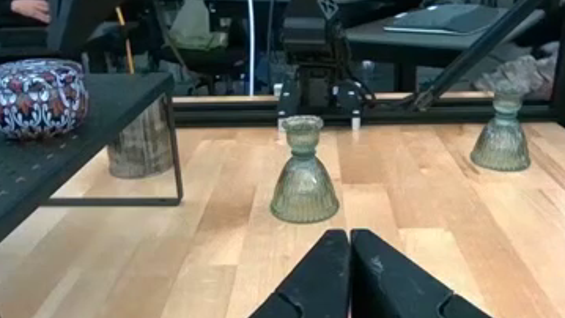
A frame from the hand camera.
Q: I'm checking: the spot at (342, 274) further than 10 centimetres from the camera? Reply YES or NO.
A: NO
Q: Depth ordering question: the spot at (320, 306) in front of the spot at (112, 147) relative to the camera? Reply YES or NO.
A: YES
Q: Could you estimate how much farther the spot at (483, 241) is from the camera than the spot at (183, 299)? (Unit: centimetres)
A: Roughly 6.0 centimetres
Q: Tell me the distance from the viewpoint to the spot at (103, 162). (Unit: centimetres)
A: Roughly 64.5 centimetres
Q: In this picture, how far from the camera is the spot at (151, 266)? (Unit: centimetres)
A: Roughly 43.7 centimetres
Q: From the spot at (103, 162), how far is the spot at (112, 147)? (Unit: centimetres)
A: Roughly 6.1 centimetres
